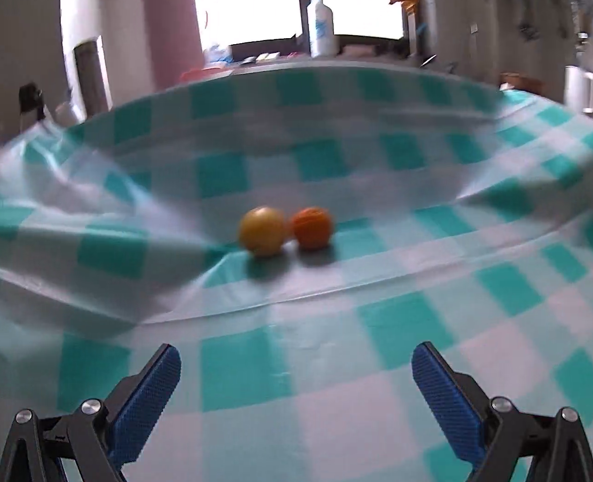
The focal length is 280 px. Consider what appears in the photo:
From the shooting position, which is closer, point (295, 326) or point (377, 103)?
point (295, 326)

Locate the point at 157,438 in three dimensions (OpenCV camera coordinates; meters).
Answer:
(-0.084, 0.115, 0.123)

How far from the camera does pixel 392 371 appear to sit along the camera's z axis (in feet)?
0.501

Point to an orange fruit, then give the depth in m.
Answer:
[312,228], 0.257 m

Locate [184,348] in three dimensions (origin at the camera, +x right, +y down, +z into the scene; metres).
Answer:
(-0.080, 0.075, 0.181)

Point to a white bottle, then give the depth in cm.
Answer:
(322, 27), 78.4 cm

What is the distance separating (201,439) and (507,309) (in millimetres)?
238

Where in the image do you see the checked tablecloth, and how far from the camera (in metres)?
(344, 402), 0.140 metres

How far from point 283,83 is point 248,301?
28.4 centimetres

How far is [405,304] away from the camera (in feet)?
0.648

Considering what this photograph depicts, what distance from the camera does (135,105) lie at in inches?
12.20

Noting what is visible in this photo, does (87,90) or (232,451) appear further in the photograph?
(87,90)

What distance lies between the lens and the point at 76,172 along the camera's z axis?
0.761ft

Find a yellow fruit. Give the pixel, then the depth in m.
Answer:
(263,232), 0.246 m

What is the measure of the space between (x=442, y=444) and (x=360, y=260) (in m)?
0.167

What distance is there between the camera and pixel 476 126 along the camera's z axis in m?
0.372

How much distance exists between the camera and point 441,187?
1.066 feet

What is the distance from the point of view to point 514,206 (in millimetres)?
282

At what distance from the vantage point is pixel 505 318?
0.170 metres

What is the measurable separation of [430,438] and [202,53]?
681 millimetres

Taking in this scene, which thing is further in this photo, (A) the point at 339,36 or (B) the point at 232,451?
(A) the point at 339,36
